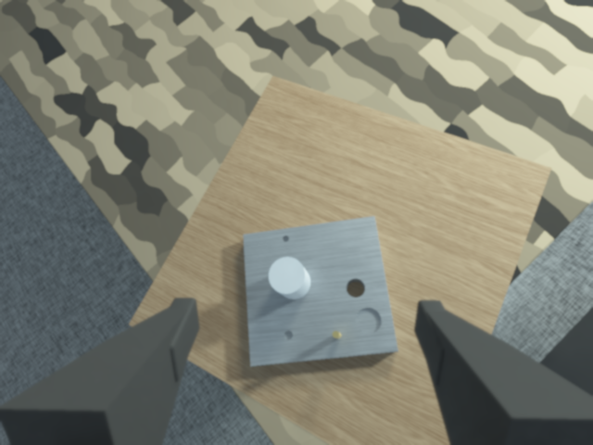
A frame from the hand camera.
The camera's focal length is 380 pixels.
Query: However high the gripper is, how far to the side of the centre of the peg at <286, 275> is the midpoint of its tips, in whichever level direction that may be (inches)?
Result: Around 3.4 in.
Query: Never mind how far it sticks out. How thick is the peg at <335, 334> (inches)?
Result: Around 0.3 in.
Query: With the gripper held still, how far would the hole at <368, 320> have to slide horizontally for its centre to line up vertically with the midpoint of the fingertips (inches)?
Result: Around 1.4 in.
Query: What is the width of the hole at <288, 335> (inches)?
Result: Around 0.4 in.
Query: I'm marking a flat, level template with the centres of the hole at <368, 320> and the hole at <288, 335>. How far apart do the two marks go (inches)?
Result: Around 3.8 in.
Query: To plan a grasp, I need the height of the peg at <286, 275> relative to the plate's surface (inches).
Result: Around 2.1 in.
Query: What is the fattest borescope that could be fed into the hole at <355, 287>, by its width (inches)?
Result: Around 0.9 in.
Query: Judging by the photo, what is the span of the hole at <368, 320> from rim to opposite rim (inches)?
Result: Around 1.2 in.
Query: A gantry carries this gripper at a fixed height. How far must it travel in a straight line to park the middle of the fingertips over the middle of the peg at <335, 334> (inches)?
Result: Around 0.2 in.
